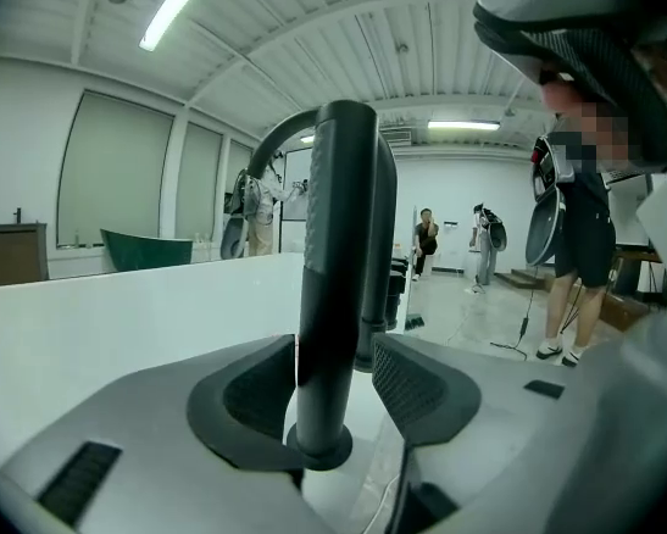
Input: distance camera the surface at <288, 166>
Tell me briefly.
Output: Estimated at 2.37 m.
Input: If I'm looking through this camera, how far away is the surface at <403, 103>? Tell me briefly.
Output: The surface at <403, 103> sits about 2.37 m away.
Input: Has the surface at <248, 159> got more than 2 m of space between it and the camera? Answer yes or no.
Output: yes
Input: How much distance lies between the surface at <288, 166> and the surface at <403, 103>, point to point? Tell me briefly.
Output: Looks like 2.35 m.
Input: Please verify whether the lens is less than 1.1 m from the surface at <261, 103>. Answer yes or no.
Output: no
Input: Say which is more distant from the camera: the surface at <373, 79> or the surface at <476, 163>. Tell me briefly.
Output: It's the surface at <476, 163>.
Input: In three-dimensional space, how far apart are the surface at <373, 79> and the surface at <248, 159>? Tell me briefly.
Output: Close to 3.03 m.
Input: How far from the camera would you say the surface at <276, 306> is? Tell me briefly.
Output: Roughly 1.32 m.
